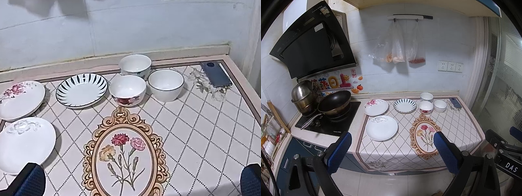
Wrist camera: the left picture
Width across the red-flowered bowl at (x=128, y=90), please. 12.3cm or so.
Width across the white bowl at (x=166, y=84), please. 11.6cm or so.
